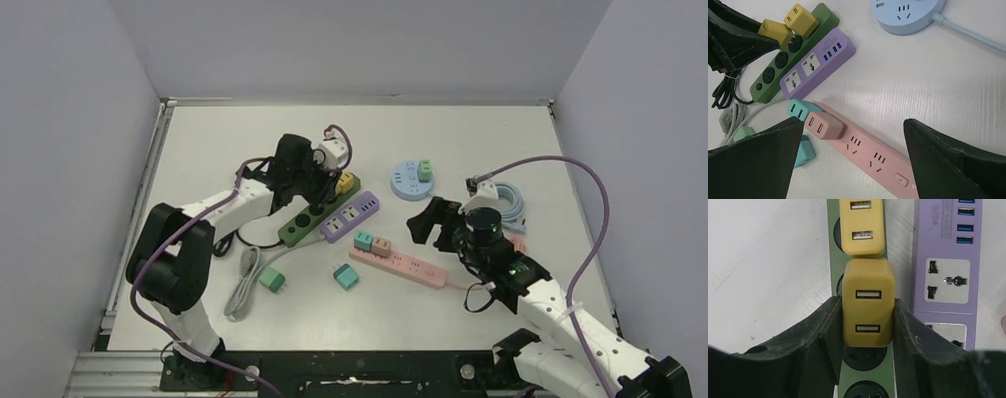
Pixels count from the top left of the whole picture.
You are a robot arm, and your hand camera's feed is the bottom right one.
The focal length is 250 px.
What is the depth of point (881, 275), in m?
0.118
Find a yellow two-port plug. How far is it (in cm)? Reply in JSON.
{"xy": [868, 308], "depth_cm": 12.1}
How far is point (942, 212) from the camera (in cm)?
18.8
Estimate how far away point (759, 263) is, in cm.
22.4
